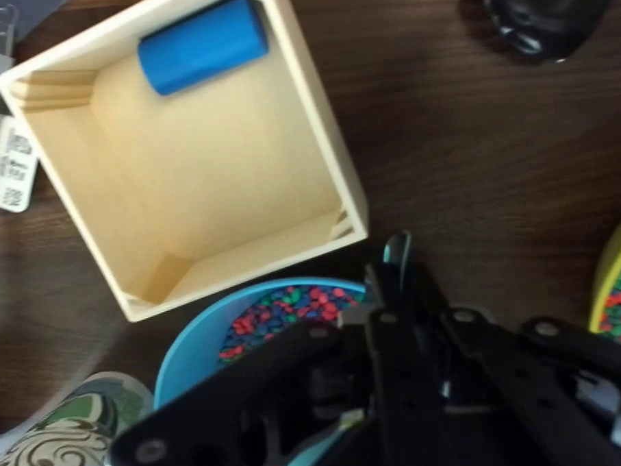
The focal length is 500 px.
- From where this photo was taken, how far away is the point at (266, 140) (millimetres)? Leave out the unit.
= 301
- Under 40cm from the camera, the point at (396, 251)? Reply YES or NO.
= YES
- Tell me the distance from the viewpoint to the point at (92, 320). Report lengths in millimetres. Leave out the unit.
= 364
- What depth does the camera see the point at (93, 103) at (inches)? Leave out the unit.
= 12.2
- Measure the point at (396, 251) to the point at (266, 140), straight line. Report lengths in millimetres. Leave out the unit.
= 158
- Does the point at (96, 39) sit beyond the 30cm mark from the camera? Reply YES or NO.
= NO
